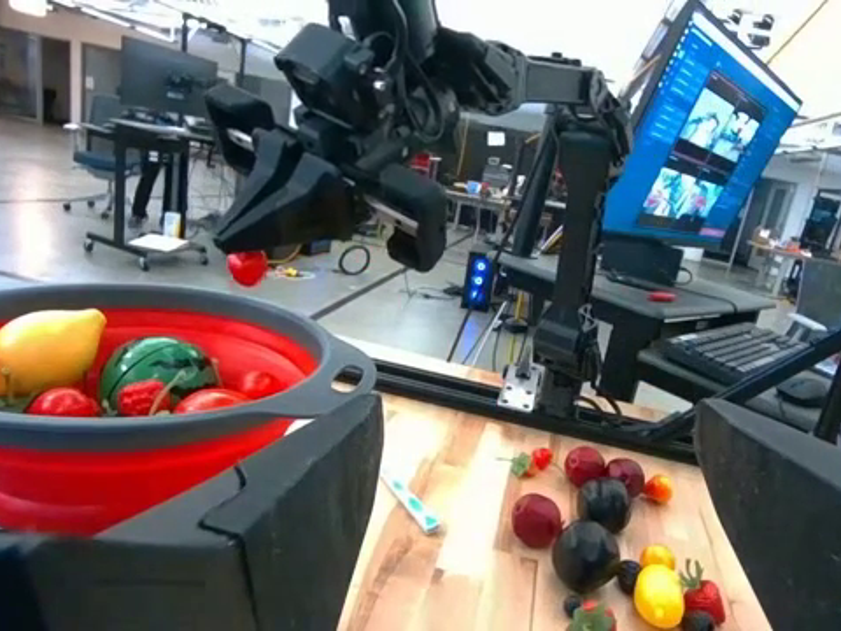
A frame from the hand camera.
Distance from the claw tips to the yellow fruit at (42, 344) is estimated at 30 cm.
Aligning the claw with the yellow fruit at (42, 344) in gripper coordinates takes 24 cm left and 5 cm down.
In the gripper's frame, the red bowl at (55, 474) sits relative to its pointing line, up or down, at 7 cm down.
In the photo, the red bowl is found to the left of the gripper.
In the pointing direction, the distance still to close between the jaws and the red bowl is 8 cm.
